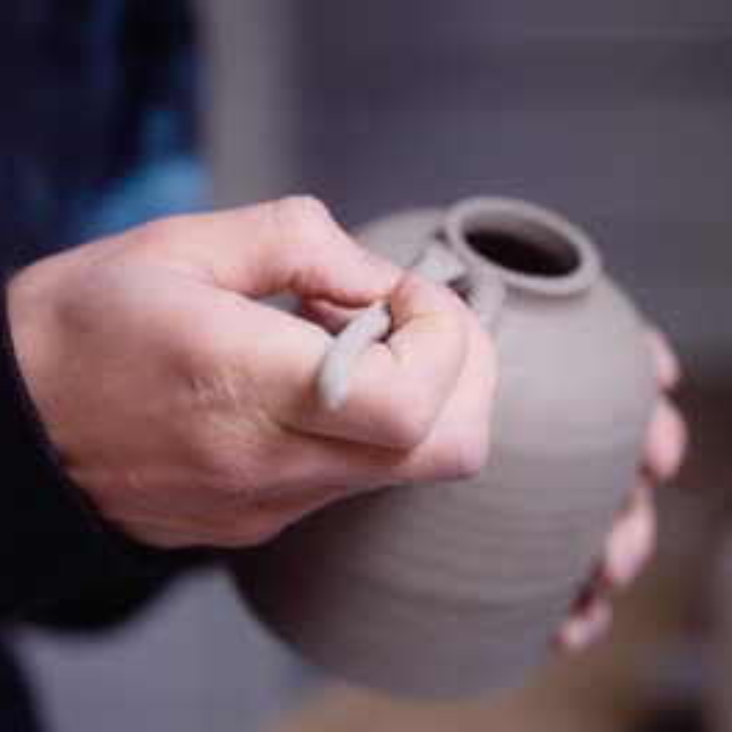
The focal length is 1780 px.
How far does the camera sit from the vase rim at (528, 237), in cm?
42.5
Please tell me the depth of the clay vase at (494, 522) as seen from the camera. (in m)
0.403
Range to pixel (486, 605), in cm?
41.9
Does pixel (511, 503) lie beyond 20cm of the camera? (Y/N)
Y
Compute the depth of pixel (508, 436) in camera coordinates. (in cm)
39.7
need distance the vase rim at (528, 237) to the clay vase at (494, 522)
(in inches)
2.8
